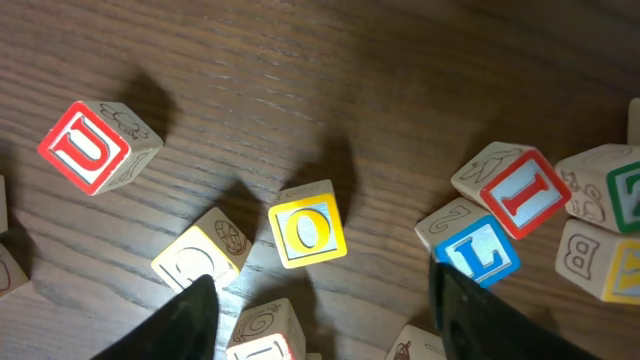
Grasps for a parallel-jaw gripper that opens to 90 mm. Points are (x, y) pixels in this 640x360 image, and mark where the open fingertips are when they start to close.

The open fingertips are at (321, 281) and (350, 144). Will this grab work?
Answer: Yes

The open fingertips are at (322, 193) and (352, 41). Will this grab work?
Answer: No

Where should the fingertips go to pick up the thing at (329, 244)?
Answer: [[259, 227], [360, 203]]

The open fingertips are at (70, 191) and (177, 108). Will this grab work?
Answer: Yes

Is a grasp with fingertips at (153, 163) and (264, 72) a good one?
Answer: No

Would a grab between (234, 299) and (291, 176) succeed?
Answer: No

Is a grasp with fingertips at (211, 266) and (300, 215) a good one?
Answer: No

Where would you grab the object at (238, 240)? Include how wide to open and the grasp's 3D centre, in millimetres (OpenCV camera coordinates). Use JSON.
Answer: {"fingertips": [[167, 215], [255, 279]], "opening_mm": 56, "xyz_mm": [-54, 36, 168]}

